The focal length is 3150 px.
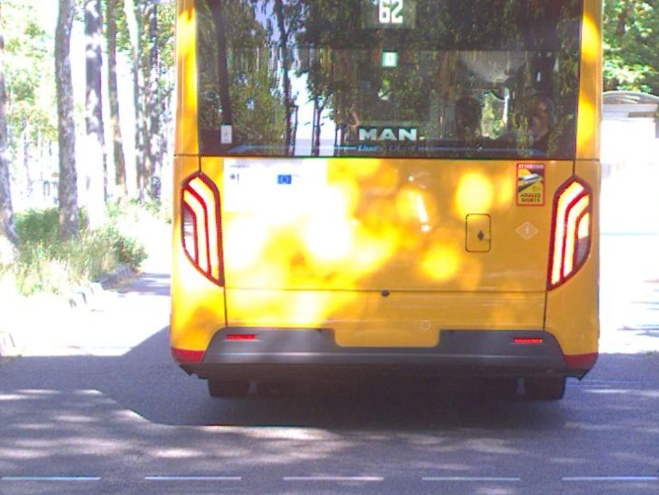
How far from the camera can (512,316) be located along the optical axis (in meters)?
17.9

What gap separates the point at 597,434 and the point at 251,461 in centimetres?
272

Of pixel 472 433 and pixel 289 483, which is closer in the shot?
pixel 289 483

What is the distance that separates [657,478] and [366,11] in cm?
338

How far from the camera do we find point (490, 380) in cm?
1834

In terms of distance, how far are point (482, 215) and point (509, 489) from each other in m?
2.56

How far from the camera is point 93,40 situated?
5141 cm

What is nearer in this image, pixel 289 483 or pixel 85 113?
pixel 289 483

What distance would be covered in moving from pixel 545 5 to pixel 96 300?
56.7 ft

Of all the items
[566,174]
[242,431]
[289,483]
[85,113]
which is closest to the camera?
[289,483]

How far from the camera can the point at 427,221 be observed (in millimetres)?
17879

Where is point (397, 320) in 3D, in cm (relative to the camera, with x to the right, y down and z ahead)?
(39, 41, 1788)

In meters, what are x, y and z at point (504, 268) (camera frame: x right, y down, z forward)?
(0.99, 0.12, 17.86)

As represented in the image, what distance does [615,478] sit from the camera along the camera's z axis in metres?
16.2

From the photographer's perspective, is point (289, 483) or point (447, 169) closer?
point (289, 483)

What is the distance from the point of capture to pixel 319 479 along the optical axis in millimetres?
16087

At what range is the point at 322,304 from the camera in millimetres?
17895

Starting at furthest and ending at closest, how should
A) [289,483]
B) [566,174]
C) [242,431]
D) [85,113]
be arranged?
[85,113], [242,431], [566,174], [289,483]

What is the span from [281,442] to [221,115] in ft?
6.33

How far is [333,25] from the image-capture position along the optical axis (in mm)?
17881

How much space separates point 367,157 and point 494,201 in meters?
0.76

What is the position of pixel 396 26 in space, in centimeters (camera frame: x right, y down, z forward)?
(38, -125, 1792)

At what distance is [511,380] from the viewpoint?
720 inches
